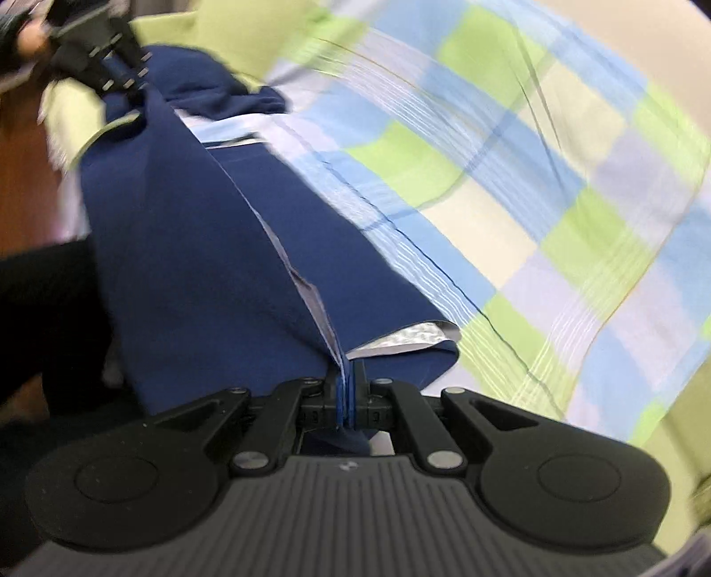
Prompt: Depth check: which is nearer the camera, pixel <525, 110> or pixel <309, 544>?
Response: pixel <309, 544>

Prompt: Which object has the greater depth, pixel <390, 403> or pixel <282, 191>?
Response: pixel <282, 191>

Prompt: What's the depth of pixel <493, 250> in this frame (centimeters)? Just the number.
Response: 41.8

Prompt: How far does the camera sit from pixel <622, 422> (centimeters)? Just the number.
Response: 31.0

